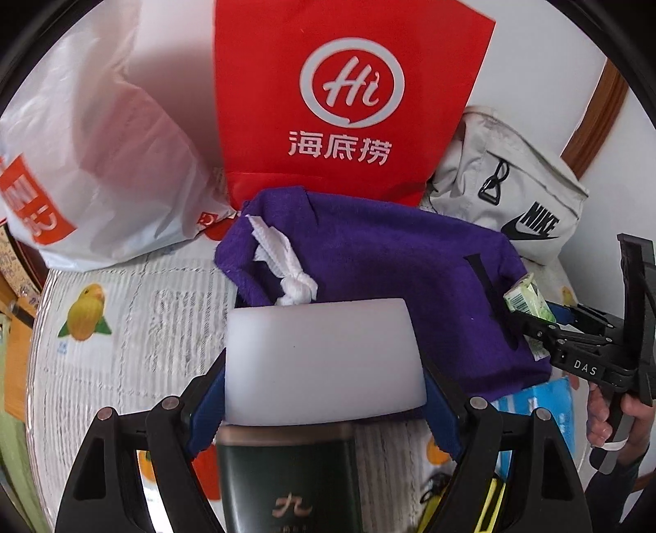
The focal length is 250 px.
Which of the spot at pixel 472,137 and the spot at pixel 202,455 is at the greater distance from the camera? -> the spot at pixel 472,137
Which is more close to camera, the spot at pixel 436,91 or the spot at pixel 421,265? -> the spot at pixel 436,91
camera to the spot at pixel 348,136 distance pls
Round it. -> 20 cm
How far is the spot at pixel 421,265 to the spot at pixel 472,137? Round it. -> 18 cm
How far do you reckon the spot at pixel 429,336 is from the spot at pixel 216,376? Round it. -> 20 cm
In the actual world, the spot at pixel 436,91 is how far from the spot at pixel 348,136? Round it. -> 9 cm
